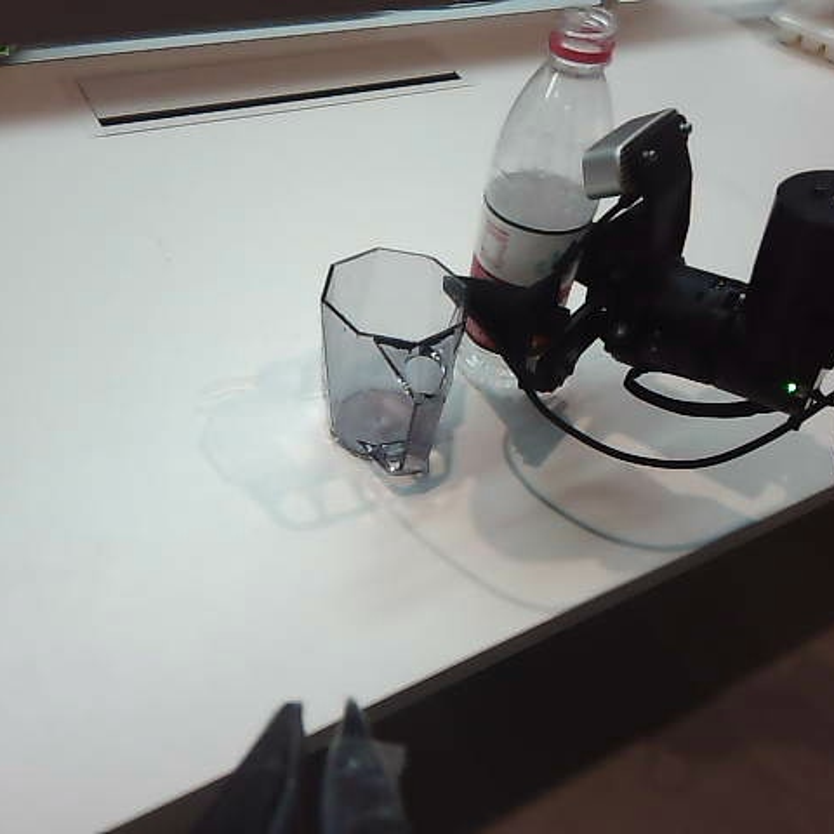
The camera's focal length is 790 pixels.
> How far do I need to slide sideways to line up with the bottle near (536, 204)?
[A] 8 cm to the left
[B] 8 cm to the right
[B]
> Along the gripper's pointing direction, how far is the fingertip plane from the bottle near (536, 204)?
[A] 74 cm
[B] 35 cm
[B]
